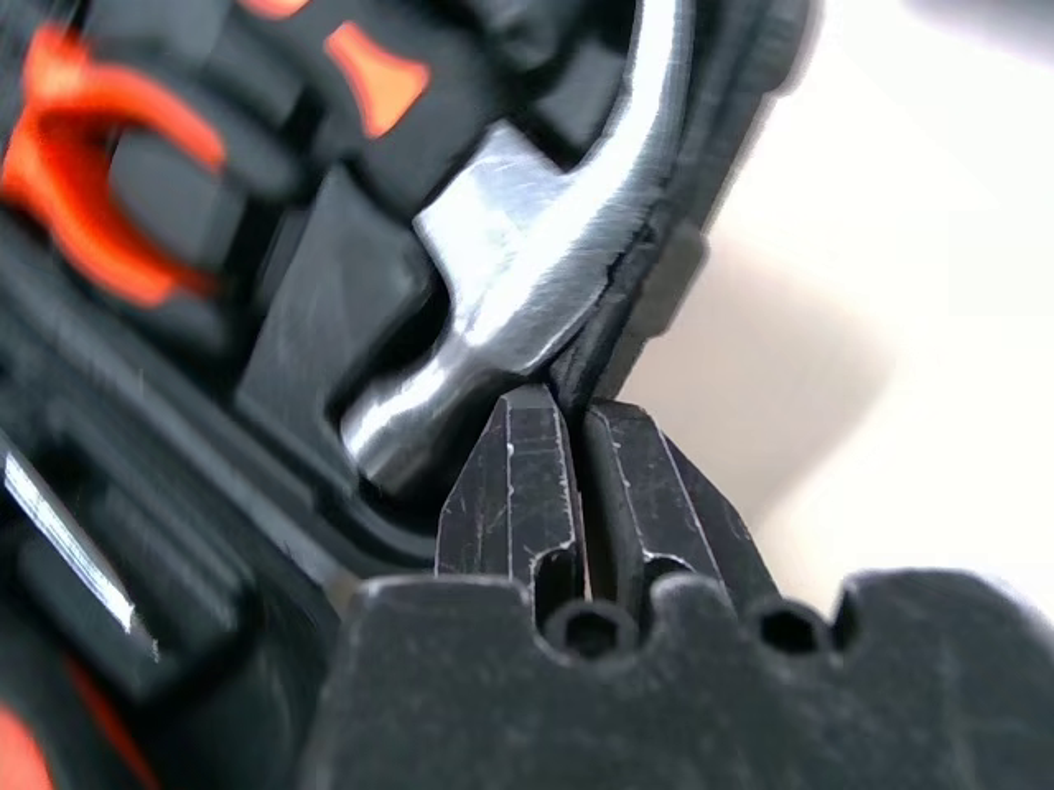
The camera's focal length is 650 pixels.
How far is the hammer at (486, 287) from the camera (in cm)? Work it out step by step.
True size ≈ 8.6 cm
Edge pixels: (346, 448), (693, 51)
Size in pixels = sqrt((693 - 346)^2 + (448 - 51)^2) = 527 px
Distance = focal length * true size / size in pixels = 650 * 8.6 / 527 = 10.6 cm
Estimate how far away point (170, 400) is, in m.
0.134
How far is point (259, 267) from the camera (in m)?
0.143
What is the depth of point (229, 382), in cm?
14.0
